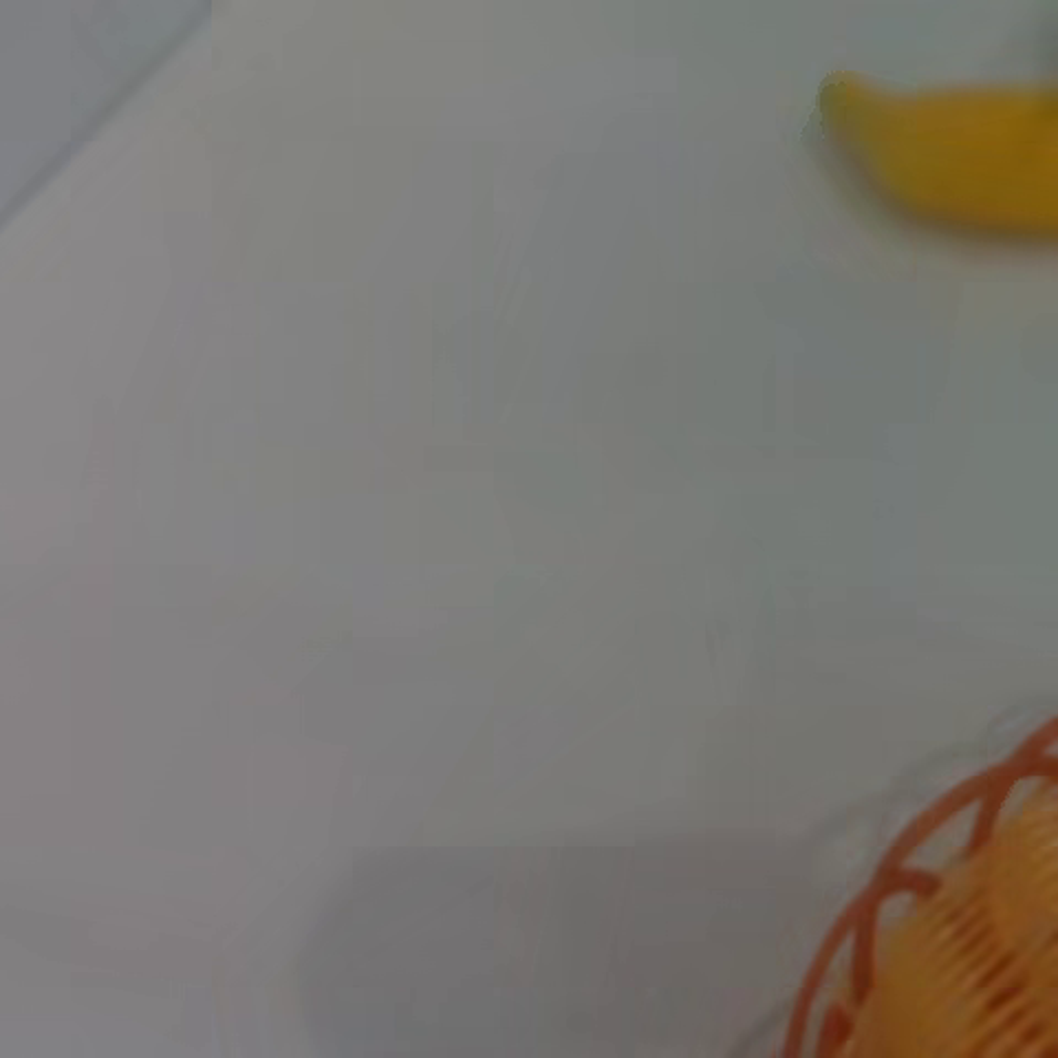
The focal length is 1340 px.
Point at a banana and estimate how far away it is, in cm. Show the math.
Pixel: (1023, 153)
Endpoints: (1008, 89), (1012, 234)
Span in pixels = √((1012 − 1008)² + (234 − 89)²) = 145 px
Actual span ≈ 4.1 cm
Distance from the camera = focal length × actual span / span in pixels = 1340 × 4.1 / 145 = 37.9 cm
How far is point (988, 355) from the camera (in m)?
0.353
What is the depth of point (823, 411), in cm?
34.7
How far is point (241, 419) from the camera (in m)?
0.373
